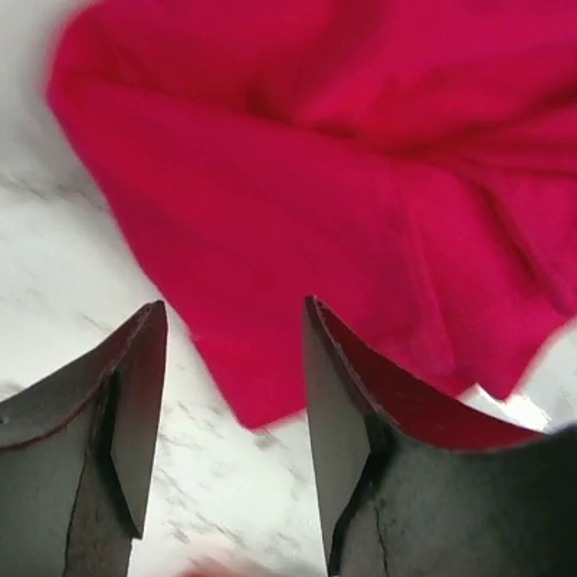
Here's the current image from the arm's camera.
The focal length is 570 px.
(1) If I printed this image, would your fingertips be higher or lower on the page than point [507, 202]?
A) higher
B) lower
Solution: B
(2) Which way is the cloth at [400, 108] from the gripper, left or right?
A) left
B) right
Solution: B
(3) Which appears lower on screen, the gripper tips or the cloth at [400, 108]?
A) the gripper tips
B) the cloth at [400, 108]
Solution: A
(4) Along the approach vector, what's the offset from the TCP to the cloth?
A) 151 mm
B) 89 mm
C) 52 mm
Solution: B
